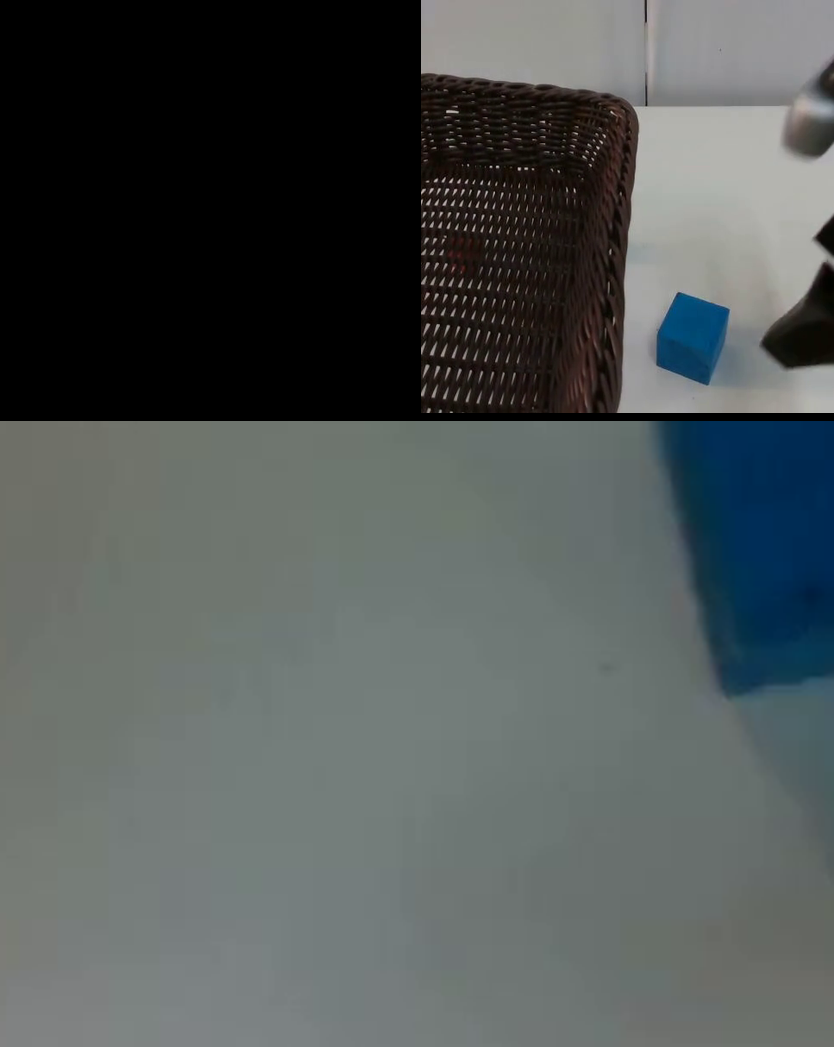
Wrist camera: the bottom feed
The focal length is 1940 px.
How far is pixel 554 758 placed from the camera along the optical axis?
0.984 feet

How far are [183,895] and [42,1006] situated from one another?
28mm

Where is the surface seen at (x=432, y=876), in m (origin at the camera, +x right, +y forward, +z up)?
(0.002, 0.298, -0.022)

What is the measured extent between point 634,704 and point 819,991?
0.051 meters

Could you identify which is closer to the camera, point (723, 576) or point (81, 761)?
point (723, 576)

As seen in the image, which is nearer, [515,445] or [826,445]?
[826,445]

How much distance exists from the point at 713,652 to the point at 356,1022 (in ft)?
0.256

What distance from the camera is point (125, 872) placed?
0.992 ft

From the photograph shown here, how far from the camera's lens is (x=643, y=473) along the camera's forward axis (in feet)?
1.004

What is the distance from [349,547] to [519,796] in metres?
0.048

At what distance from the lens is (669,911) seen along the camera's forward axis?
0.295 metres

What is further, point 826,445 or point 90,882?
point 90,882

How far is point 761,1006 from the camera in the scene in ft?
0.956

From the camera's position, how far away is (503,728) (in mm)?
301

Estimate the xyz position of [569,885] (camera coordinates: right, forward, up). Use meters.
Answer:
(0.023, 0.296, -0.023)

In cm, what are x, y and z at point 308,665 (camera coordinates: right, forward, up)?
(-1.7, 30.6, 1.1)

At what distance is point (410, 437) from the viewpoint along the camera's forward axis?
310 mm

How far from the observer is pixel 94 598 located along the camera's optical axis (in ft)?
1.018

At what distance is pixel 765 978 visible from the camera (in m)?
0.292

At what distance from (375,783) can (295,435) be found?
0.058m
